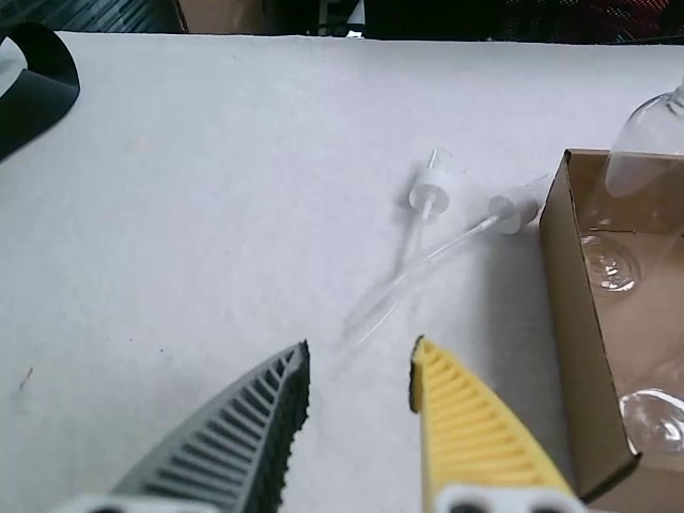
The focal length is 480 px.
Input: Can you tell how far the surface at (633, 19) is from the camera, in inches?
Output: Around 18.2 in
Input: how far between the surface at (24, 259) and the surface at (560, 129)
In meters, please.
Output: Around 0.314 m
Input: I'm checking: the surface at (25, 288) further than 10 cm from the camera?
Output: Yes
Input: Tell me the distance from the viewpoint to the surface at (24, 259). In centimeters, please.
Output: Around 24.9 cm
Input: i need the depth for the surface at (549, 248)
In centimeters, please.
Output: Around 23.0 cm
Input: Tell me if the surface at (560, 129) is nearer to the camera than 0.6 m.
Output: Yes
